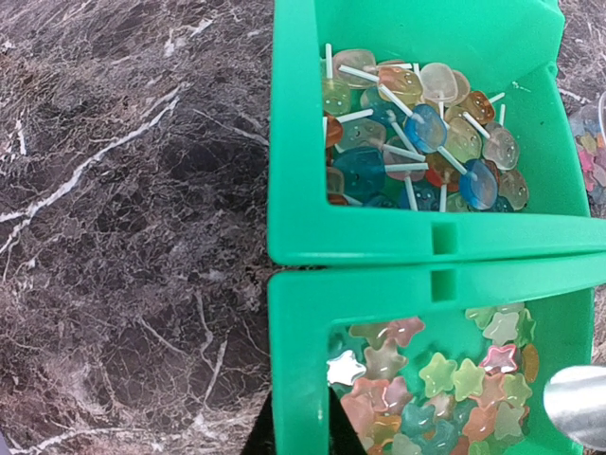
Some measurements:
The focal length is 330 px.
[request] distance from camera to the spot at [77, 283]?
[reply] 0.188 m
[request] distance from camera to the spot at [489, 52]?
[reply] 0.136 m
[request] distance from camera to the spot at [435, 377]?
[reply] 0.130 m
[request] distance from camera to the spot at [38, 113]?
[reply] 0.200 m
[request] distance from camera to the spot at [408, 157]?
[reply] 0.137 m
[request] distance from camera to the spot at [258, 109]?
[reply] 0.198 m
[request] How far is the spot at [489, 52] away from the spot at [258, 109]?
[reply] 0.144 m
